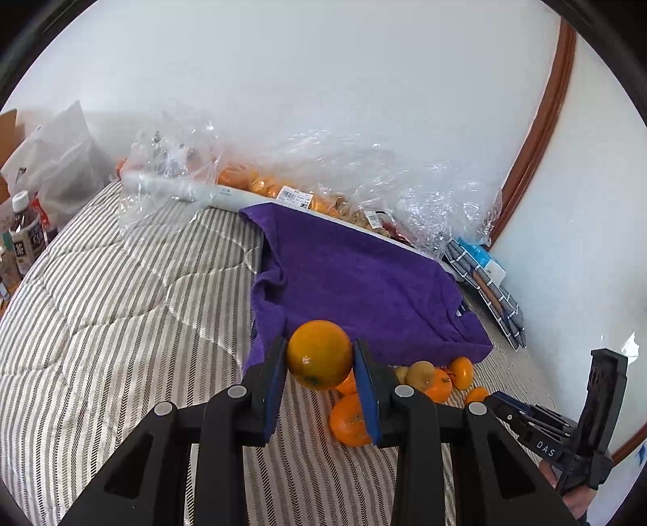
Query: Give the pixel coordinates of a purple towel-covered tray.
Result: <356, 283>
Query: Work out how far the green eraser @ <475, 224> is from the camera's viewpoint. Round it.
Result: There isn't a green eraser in this view.
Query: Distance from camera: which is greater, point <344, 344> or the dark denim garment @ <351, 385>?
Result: I can't answer that: there isn't a dark denim garment in the photo.
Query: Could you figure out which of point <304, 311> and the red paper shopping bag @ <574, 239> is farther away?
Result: I don't see any red paper shopping bag in this image.
